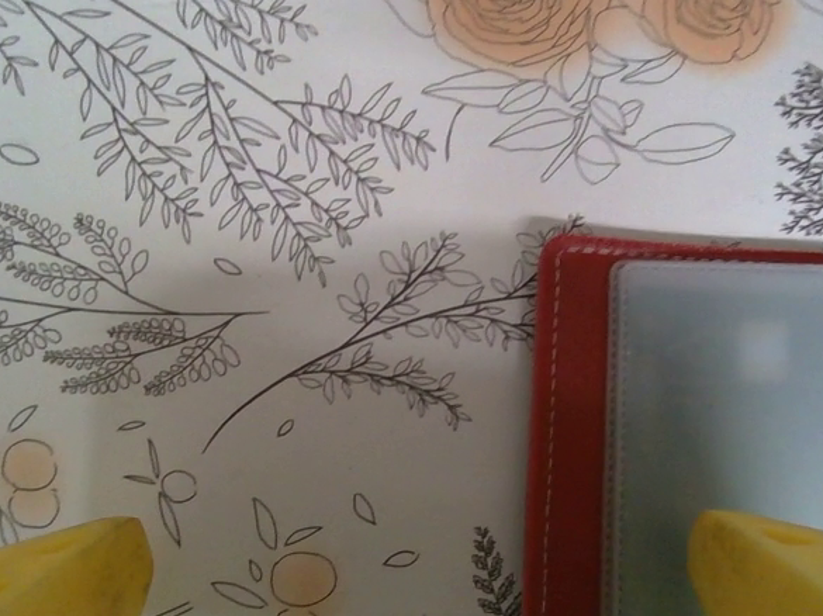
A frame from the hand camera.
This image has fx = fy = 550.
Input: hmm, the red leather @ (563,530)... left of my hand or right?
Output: right
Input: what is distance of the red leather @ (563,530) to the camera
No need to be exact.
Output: 0.10 meters
